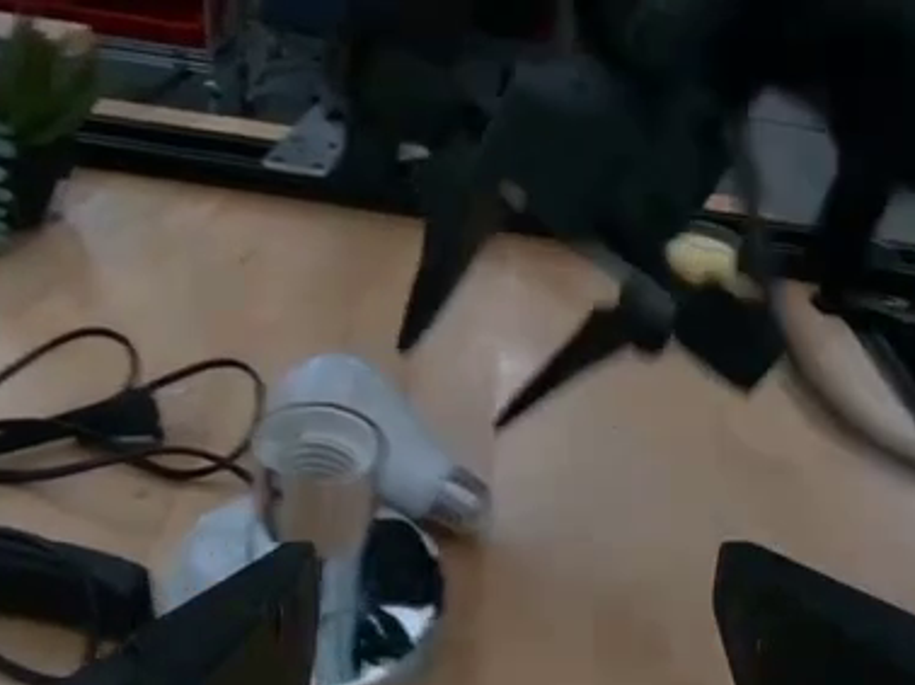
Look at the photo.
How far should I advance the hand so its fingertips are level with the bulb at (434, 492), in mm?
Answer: 195 millimetres
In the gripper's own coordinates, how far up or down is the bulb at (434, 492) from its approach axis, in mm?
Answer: 71 millimetres down
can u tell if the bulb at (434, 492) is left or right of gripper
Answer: Left
